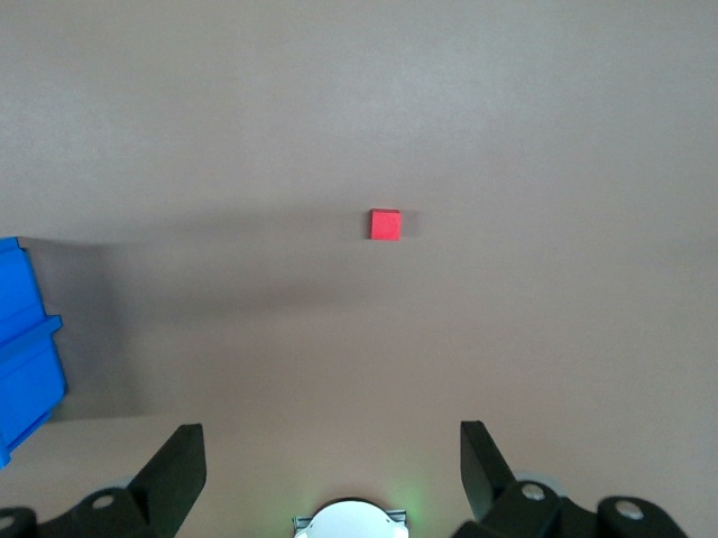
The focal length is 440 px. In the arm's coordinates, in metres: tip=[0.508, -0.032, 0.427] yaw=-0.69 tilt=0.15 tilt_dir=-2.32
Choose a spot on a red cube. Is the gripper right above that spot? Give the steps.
Red cube: pixel (385, 223)
Going straight down, the gripper lands at: (352, 228)
Gap right in the picture ~ 0.042 m
Gap up in the picture ~ 0.012 m
Picture right, in the arm's axes = (cos(yaw), sin(yaw)) = (cos(-0.69), sin(-0.69)) = (0.771, -0.637)
Picture up, in the arm's axes = (-sin(yaw), cos(yaw)) = (0.637, 0.771)
Move = gap right * picture right + gap up * picture up = 0.042 * (0.771, -0.637) + 0.012 * (0.637, 0.771) = (0.040, -0.018) m
New position = tip + move = (0.508, -0.032) + (0.040, -0.018) = (0.548, -0.050) m
Length of the move = sqrt(0.040**2 + (-0.018)**2) = 0.044 m
Lined up (within 0.02 m)? 0.044 >= 0.02, so no
